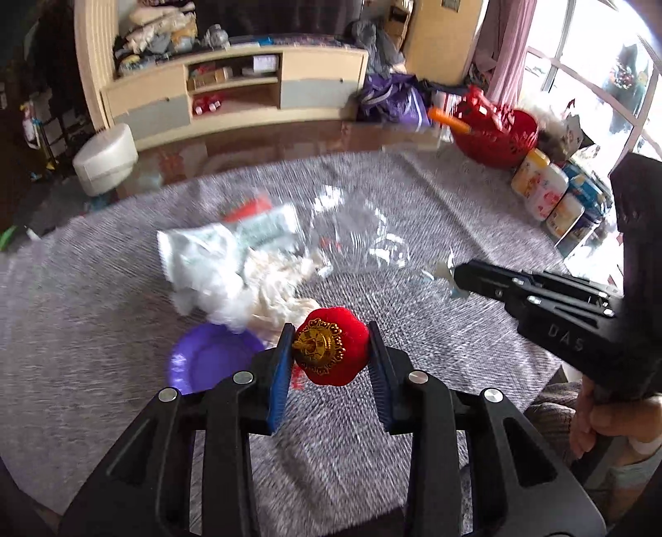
Question: What's the actual width across the red ornament near (331,351)? Measure in inches. Use a full sentence.
Answer: The true width of the red ornament near (331,351) is 1.3 in.

Question: Which is nearer to us in this shot, the red ornament near (331,351) or the purple plate near (211,359)? Use a full sentence.
Answer: Between the red ornament near (331,351) and the purple plate near (211,359), the one that comes first in depth is the red ornament.

